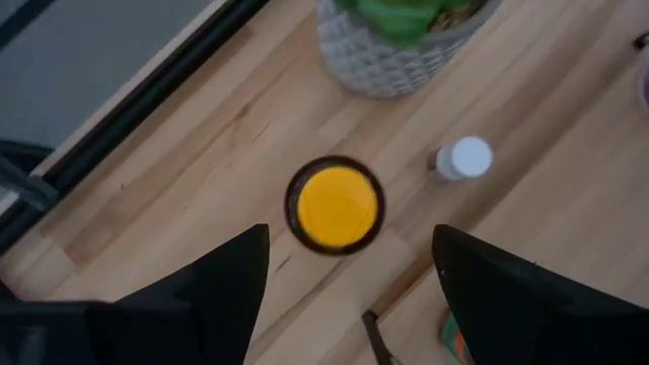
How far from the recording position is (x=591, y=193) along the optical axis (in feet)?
0.955

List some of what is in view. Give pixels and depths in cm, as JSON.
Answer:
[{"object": "round yellow cap", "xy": [335, 206], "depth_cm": 19.4}, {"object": "tiny white-capped vial", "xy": [465, 159], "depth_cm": 26.6}]

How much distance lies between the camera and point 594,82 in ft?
1.124

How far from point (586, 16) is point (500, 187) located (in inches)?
8.16

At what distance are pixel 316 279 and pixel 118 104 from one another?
258mm

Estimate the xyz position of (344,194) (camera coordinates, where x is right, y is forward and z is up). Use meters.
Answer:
(0.010, 0.195, -0.005)

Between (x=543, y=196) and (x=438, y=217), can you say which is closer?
(x=543, y=196)

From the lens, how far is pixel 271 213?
1.077 feet

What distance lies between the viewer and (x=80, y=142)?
31.7cm

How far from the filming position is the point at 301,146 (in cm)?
33.2

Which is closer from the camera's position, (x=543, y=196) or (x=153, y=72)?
(x=543, y=196)

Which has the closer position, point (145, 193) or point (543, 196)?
point (543, 196)

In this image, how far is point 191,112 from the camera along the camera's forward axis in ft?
1.089

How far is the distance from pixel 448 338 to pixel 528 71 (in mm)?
280

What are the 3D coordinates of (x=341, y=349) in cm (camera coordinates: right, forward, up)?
(1.4, 32.4, -16.2)

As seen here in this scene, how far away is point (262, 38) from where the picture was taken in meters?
0.337

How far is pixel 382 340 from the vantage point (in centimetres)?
28.0

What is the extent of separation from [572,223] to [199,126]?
36.3cm
